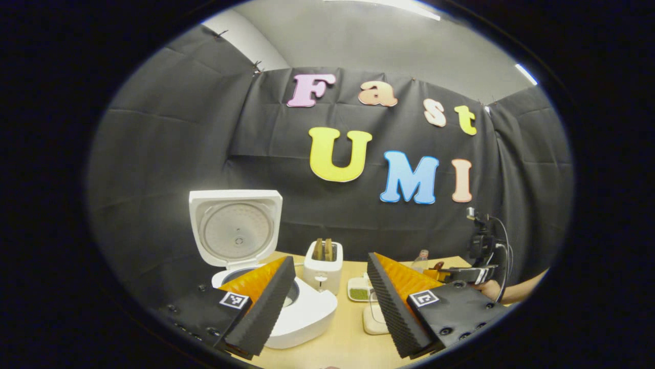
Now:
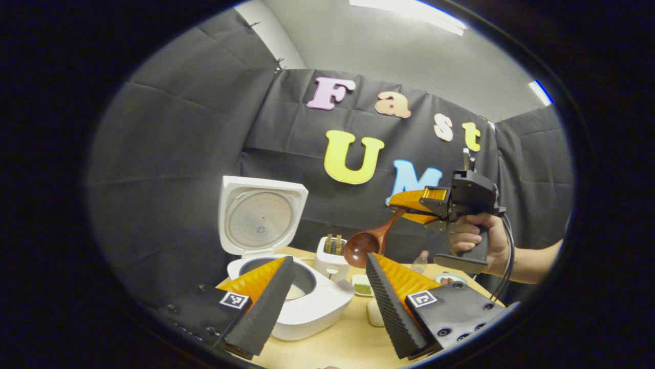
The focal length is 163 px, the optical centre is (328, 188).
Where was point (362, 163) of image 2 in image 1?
[350, 158]
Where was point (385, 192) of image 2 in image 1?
[378, 187]
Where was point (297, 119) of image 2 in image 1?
[278, 120]
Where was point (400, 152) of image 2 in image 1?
[391, 143]
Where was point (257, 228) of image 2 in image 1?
[234, 240]
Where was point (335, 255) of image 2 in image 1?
[324, 261]
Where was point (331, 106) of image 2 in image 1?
[312, 103]
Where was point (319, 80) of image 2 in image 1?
[297, 77]
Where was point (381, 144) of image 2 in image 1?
[369, 137]
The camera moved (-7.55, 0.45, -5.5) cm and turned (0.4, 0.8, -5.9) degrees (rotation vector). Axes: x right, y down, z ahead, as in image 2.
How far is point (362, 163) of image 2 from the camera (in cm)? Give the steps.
In image 1: (350, 158)
Lens distortion: small
With the camera's turn undone = (350, 158) rotated by (-0.4, -0.8, 5.9) degrees = (351, 162)
Parallax in x = 351 − 362 = -11 px
Pixels from centre = 351 − 328 = 23 px
Depth = (focal length × move right − pixels from centre × move ahead) ÷ parallax = (163 × (-7.55) − 23 × (-5.5)) ÷ (-11) = (-1230.65 − (-126.5)) ÷ (-11) = -1104.15 ÷ (-11) = 100.4 cm
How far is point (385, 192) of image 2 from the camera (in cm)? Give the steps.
In image 1: (378, 187)
Lens distortion: small
With the camera's turn undone = (378, 187) rotated by (-0.4, -0.8, 5.9) degrees = (375, 193)
Parallax in x = 375 − 385 = -10 px
Pixels from centre = 375 − 328 = 47 px
Depth = (focal length × move right − pixels from centre × move ahead) ÷ parallax = (163 × (-7.55) − 47 × (-5.5)) ÷ (-10) = (-1230.65 − (-258.5)) ÷ (-10) = -972.15 ÷ (-10) = 97.2 cm
